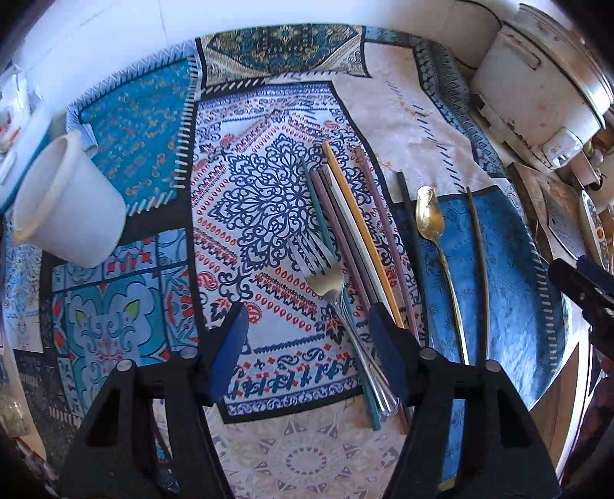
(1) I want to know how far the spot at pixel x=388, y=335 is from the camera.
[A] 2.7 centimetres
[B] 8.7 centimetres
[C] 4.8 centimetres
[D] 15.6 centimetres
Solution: B
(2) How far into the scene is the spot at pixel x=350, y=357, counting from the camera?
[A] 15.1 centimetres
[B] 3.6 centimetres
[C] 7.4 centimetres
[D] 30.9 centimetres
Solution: A
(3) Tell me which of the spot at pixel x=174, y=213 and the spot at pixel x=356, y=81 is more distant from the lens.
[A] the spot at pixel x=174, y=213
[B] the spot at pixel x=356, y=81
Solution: B
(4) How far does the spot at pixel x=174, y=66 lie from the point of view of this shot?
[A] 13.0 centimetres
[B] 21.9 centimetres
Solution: B
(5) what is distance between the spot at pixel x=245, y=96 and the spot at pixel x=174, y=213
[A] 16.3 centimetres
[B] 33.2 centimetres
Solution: A
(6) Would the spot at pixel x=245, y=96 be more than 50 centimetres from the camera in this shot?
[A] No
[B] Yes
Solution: A
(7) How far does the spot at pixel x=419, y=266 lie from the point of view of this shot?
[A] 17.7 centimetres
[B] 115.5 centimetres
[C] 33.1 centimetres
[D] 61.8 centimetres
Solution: A
